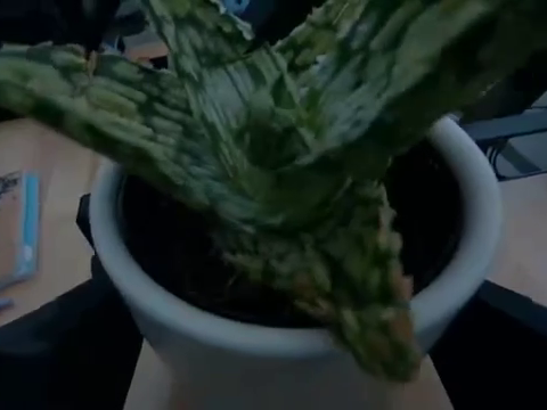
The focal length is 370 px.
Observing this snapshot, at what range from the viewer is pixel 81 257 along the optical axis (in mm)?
333

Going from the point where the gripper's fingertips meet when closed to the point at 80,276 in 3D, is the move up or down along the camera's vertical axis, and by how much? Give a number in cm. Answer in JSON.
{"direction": "down", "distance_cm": 4.5}

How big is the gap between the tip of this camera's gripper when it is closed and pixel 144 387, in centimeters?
19.9

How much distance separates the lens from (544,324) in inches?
2.71

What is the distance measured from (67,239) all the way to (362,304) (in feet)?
1.186

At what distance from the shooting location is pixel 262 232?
7.1 cm

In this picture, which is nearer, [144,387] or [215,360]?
[215,360]

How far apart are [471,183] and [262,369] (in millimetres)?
56

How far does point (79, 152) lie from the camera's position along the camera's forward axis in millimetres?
458

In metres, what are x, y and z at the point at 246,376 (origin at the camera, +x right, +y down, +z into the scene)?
(-0.005, 0.032, 0.068)

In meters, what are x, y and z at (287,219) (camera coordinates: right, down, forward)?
(0.002, 0.003, 0.068)

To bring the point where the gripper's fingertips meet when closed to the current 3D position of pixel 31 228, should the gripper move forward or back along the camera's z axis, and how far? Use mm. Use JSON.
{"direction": "forward", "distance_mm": 240}

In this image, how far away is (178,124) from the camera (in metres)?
0.072

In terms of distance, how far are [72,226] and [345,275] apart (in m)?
0.371

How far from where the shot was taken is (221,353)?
6.1 cm

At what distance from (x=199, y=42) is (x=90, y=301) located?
0.185 ft

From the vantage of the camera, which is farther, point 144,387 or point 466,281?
point 144,387

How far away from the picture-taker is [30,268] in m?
0.315

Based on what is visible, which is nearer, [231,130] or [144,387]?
[231,130]

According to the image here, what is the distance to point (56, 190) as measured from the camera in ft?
1.327

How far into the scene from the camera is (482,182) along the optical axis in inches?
3.12

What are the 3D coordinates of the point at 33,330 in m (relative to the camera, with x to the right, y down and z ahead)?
(-0.040, 0.021, 0.058)

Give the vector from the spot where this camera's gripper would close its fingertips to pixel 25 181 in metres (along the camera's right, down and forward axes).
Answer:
(-0.286, -0.046, 0.290)

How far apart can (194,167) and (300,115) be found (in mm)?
22

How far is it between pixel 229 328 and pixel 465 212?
53 mm
